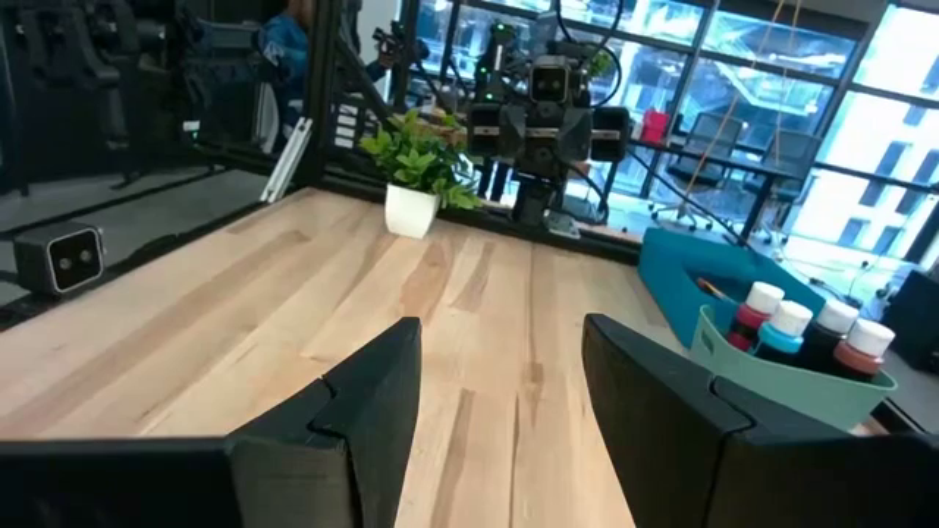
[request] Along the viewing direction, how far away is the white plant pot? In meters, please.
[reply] 0.640
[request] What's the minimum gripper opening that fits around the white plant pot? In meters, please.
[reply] 0.068
